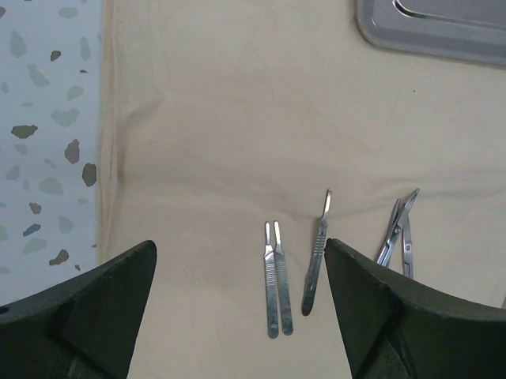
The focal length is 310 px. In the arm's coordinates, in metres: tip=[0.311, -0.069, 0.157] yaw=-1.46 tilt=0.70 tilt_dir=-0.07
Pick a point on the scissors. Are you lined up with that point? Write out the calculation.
Scissors: at (399, 225)
Spot straight below the gripper: (224, 195)
Offset right in the picture ~ 0.181 m
Offset up in the picture ~ -0.035 m
Picture right, in the arm's axes = (cos(yaw), sin(yaw)) = (cos(-1.46), sin(-1.46)) = (0.111, -0.994)
Picture up, in the arm's axes = (-sin(yaw), cos(yaw)) = (0.994, 0.111)
Move = offset right * picture right + offset up * picture up = 0.181 * (0.111, -0.994) + (-0.035) * (0.994, 0.111) = (-0.015, -0.184) m
Goal = tip + move = (0.311, -0.069) + (-0.015, -0.184) = (0.296, -0.253) m
Length of the move = sqrt((-0.015)**2 + (-0.184)**2) = 0.185 m
Lined up (within 0.02 m)? 0.185 >= 0.02, so no
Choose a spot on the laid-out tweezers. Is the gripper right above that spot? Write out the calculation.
Laid-out tweezers: at (274, 260)
Spot straight below the gripper: (224, 195)
Offset right in the picture ~ 0.049 m
Offset up in the picture ~ -0.067 m
Picture right, in the arm's axes = (cos(yaw), sin(yaw)) = (cos(-1.46), sin(-1.46)) = (0.111, -0.994)
Picture up, in the arm's axes = (-sin(yaw), cos(yaw)) = (0.994, 0.111)
Move = offset right * picture right + offset up * picture up = 0.049 * (0.111, -0.994) + (-0.067) * (0.994, 0.111) = (-0.061, -0.056) m
Goal = tip + move = (0.311, -0.069) + (-0.061, -0.056) = (0.250, -0.125) m
Length of the move = sqrt((-0.061)**2 + (-0.056)**2) = 0.083 m
Lined up (within 0.02 m)? 0.083 >= 0.02, so no
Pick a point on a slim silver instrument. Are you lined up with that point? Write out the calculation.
Slim silver instrument: at (311, 280)
Spot straight below the gripper: (224, 195)
Offset right in the picture ~ 0.088 m
Offset up in the picture ~ -0.090 m
Picture right, in the arm's axes = (cos(yaw), sin(yaw)) = (cos(-1.46), sin(-1.46)) = (0.111, -0.994)
Picture up, in the arm's axes = (-sin(yaw), cos(yaw)) = (0.994, 0.111)
Move = offset right * picture right + offset up * picture up = 0.088 * (0.111, -0.994) + (-0.090) * (0.994, 0.111) = (-0.080, -0.097) m
Goal = tip + move = (0.311, -0.069) + (-0.080, -0.097) = (0.231, -0.166) m
Length of the move = sqrt((-0.080)**2 + (-0.097)**2) = 0.126 m
Lined up (within 0.02 m)? 0.126 >= 0.02, so no
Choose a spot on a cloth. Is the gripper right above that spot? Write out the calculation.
Cloth: at (247, 106)
Spot straight below the gripper: (224, 195)
Offset right in the picture ~ 0.020 m
Offset up in the picture ~ 0.080 m
Picture right, in the arm's axes = (cos(yaw), sin(yaw)) = (cos(-1.46), sin(-1.46)) = (0.111, -0.994)
Picture up, in the arm's axes = (-sin(yaw), cos(yaw)) = (0.994, 0.111)
Move = offset right * picture right + offset up * picture up = 0.020 * (0.111, -0.994) + 0.080 * (0.994, 0.111) = (0.082, -0.011) m
Goal = tip + move = (0.311, -0.069) + (0.082, -0.011) = (0.393, -0.080) m
Length of the move = sqrt(0.082**2 + (-0.011)**2) = 0.083 m
Lined up (within 0.02 m)? 0.083 >= 0.02, so no
